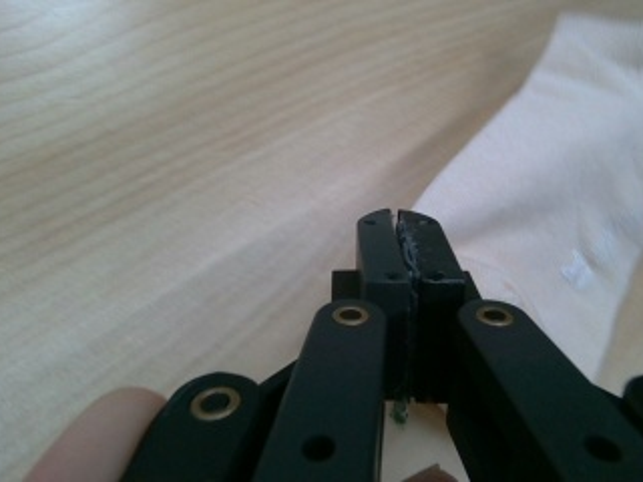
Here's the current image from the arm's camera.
What's the range from the camera to the sock located at (607,151)? Report lengths in centimeters. A rough figure will do. Leave out the unit.
14
What's the range from the camera to the point at (5,248)? Report lengths in centimeters. A rough figure will do. Leave out the unit.
11
What's the range from the camera to the point at (252,171)? Report lengths in centimeters. A rough figure will do. Leave out the unit.
14
What's the range from the camera to the point at (523,254)? Report lengths in centimeters. A rough figure will do. Leave out the unit.
13
